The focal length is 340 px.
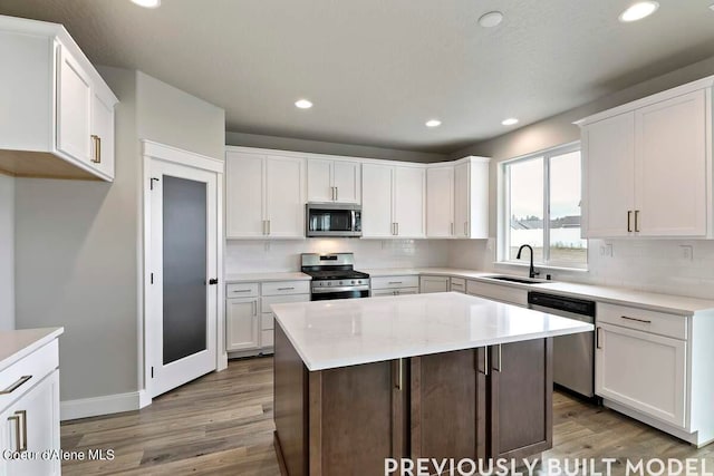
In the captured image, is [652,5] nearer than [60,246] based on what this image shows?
Yes

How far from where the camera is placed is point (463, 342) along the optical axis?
152 centimetres

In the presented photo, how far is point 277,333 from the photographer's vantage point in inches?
83.4

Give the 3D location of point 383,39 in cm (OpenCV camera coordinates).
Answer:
(17, -132, 224)

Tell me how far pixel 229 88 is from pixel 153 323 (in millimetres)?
2127

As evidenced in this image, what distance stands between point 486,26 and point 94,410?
12.7ft

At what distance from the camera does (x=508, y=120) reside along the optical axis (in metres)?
3.82

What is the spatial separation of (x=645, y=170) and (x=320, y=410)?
288 centimetres

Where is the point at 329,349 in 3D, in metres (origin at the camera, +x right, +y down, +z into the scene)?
(-0.11, 0.46, 1.39)

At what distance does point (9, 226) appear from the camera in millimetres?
2318

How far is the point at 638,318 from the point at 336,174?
11.0ft

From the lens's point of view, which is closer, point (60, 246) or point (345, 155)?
point (60, 246)

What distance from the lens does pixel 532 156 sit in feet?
13.1

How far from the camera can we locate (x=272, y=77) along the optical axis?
9.14 ft

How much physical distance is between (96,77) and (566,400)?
4.27 m

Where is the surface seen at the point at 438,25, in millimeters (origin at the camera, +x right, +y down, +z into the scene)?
(505, -1312, 2076)

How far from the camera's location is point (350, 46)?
2.32m

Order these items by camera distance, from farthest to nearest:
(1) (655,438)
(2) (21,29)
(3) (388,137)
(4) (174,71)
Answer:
(3) (388,137) → (4) (174,71) → (1) (655,438) → (2) (21,29)

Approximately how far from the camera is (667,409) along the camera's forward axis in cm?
223

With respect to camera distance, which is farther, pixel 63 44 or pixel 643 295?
pixel 643 295

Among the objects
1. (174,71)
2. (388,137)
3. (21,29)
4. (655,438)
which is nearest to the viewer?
(21,29)

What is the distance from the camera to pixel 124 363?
2648 mm

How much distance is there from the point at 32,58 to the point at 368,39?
183 centimetres
